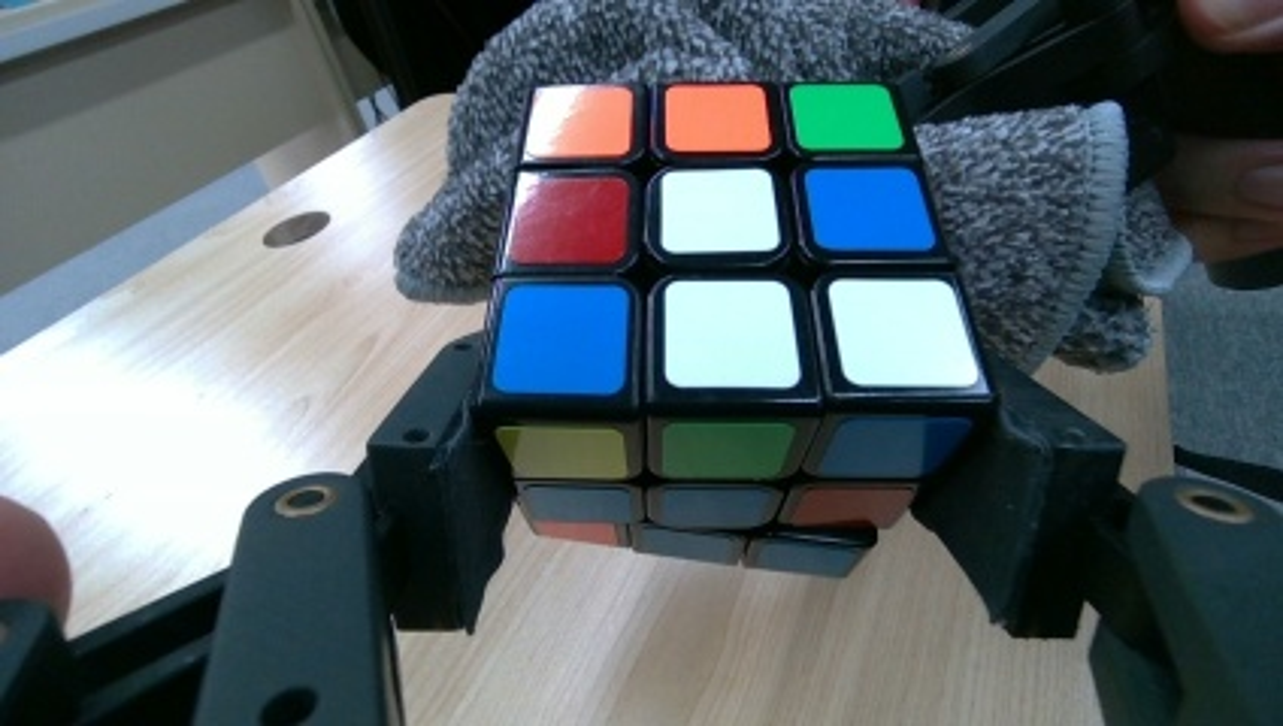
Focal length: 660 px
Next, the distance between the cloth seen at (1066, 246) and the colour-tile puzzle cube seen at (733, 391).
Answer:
About 8.9 cm.
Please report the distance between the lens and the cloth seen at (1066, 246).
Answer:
About 12.5 cm.
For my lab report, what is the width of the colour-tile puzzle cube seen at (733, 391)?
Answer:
About 6.1 cm.
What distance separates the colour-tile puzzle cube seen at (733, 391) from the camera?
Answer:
About 7.7 cm.
